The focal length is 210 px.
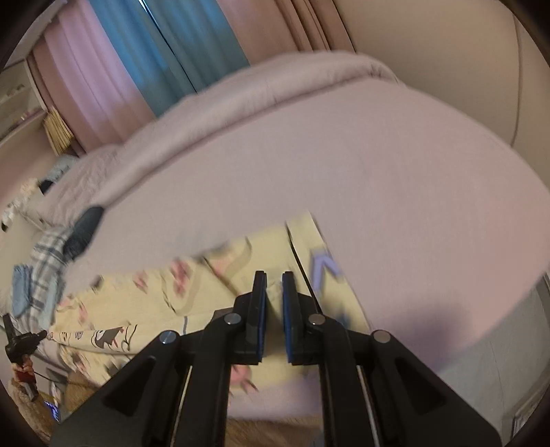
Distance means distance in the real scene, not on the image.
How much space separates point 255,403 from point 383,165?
30.6 centimetres

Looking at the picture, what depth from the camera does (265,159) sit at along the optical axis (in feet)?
1.241

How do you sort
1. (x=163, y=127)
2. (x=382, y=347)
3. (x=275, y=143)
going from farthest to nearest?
(x=163, y=127)
(x=275, y=143)
(x=382, y=347)

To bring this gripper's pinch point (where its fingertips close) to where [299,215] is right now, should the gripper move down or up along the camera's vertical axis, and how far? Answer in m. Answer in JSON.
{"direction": "up", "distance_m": 0.049}

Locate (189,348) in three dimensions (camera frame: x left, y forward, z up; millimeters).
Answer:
(33, 68, -48)

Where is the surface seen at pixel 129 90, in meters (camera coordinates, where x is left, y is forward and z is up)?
(1.078, 1.032, 0.998)

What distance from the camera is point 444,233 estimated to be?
16.0 centimetres

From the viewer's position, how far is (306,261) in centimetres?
20.5

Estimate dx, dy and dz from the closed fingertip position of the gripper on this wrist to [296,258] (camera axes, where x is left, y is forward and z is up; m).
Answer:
(-0.021, 0.083, 0.003)

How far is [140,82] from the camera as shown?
3.346 feet

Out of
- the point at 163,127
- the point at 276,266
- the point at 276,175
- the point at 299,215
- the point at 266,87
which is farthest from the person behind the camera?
the point at 163,127

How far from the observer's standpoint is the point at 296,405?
0.404 feet

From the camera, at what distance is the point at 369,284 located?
0.547 ft

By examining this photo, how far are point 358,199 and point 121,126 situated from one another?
1.789 metres

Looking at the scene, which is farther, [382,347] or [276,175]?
[276,175]

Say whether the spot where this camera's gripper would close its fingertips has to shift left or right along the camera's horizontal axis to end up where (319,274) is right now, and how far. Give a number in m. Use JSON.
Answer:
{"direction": "right", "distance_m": 0.040}

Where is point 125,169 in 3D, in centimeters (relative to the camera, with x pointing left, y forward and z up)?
(61.3, 68.4, 23.0)

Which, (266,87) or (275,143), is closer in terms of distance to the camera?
(275,143)

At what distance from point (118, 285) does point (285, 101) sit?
0.642 m

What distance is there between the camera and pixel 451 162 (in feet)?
0.665

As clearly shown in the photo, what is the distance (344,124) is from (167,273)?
40.0cm

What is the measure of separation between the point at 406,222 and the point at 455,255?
0.064 meters

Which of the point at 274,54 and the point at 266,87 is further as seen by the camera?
the point at 274,54

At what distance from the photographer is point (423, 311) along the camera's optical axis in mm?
131

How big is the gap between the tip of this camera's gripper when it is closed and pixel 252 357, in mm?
63

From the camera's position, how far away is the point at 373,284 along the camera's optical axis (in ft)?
0.543

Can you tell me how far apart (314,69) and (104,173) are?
1.281 meters
